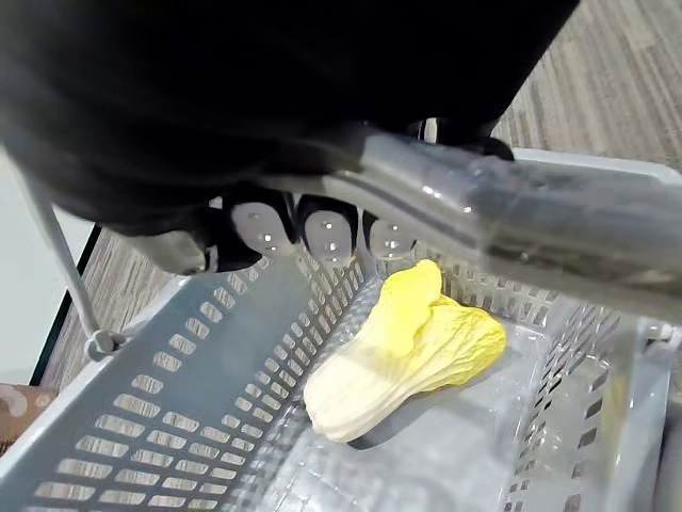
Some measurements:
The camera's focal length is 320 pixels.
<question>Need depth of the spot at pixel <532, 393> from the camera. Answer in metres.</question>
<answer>The camera is 0.267 metres from the spot at pixel <532, 393>.</answer>
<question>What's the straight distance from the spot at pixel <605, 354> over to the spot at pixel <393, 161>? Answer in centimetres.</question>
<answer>Roughly 16.2 centimetres in a straight line.</answer>
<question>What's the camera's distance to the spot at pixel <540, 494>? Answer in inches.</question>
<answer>It's about 6.4 inches away.</answer>
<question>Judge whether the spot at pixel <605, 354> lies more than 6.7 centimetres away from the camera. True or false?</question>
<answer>True.</answer>
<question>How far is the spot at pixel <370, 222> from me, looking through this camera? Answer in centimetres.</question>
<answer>It's about 8.1 centimetres away.</answer>
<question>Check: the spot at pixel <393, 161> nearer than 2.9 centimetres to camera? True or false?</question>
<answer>False.</answer>
